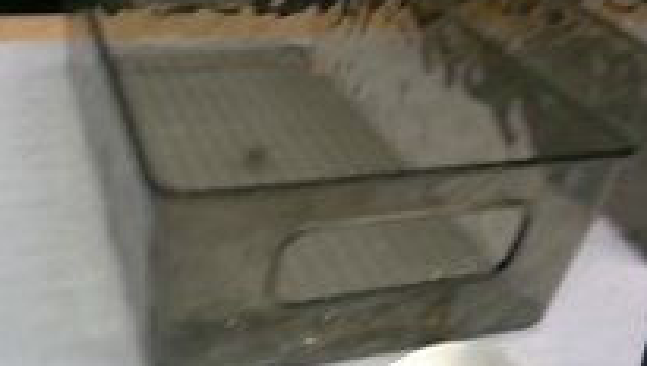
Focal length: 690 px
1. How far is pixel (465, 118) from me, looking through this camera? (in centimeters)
About 30.7 centimeters from the camera.
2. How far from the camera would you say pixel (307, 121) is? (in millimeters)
I'd estimate 369 millimeters.
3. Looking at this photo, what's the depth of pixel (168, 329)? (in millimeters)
I'd say 194 millimeters.
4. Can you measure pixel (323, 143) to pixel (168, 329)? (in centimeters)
Around 17.4 centimeters.
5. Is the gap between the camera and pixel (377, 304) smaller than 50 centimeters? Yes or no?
Yes
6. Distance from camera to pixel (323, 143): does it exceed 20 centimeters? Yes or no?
Yes
